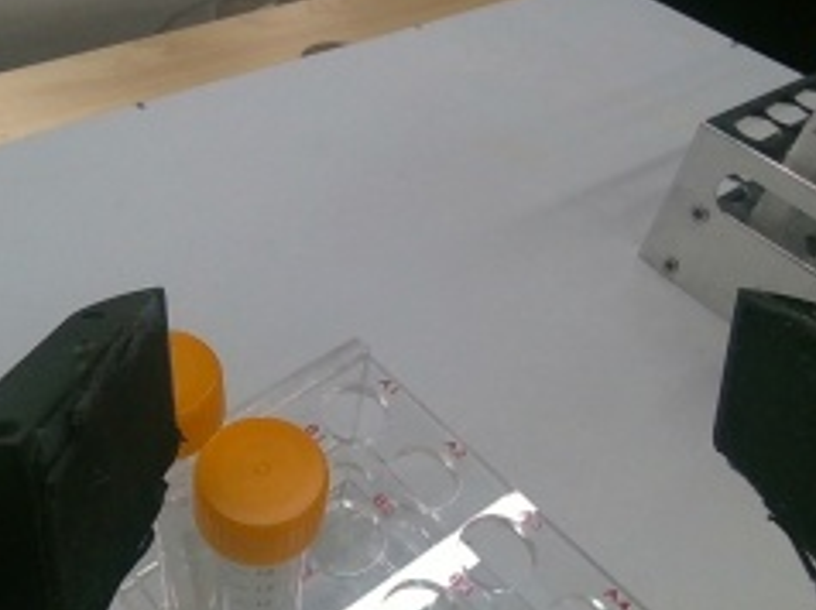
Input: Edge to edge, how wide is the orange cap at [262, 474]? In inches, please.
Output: 0.8
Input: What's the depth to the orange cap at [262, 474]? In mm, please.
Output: 112
